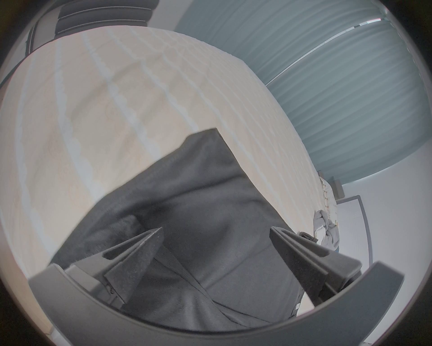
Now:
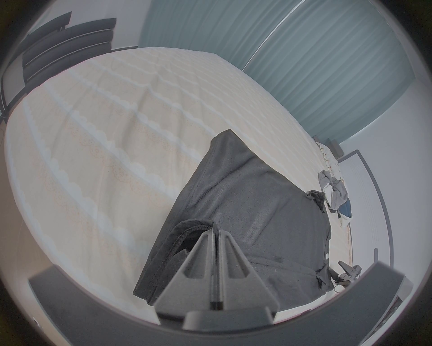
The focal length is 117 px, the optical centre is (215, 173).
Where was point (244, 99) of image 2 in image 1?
[256, 108]
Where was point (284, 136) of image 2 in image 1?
[289, 161]
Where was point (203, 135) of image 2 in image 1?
[179, 127]
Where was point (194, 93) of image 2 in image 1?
[196, 81]
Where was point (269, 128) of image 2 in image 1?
[275, 147]
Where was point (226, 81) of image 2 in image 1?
[241, 85]
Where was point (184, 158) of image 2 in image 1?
[135, 149]
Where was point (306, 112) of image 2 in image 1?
[317, 145]
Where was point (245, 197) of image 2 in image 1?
[205, 230]
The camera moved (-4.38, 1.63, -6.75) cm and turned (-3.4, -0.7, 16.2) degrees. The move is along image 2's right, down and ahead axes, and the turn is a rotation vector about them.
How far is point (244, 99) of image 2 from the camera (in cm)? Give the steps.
In image 1: (256, 108)
Lens distortion: too large to triangulate
Depth by eye ≈ 43.5 cm
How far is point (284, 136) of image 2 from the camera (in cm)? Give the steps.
In image 1: (289, 161)
Lens distortion: too large to triangulate
Depth by eye ≈ 47.7 cm
